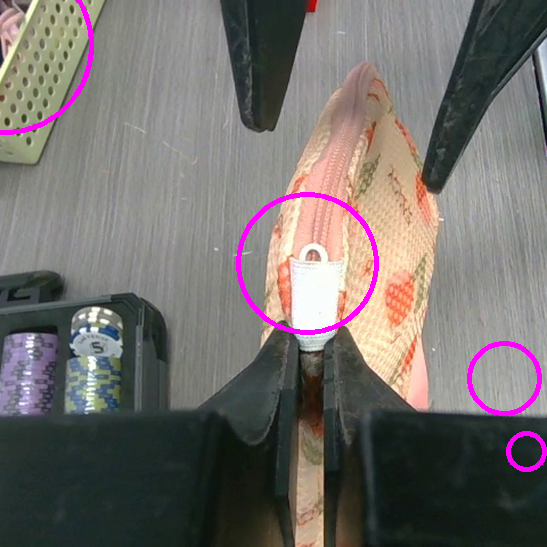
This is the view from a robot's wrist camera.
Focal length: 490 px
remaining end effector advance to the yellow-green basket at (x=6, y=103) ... 12.6 inches
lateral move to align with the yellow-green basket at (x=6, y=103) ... left by 10.9 inches
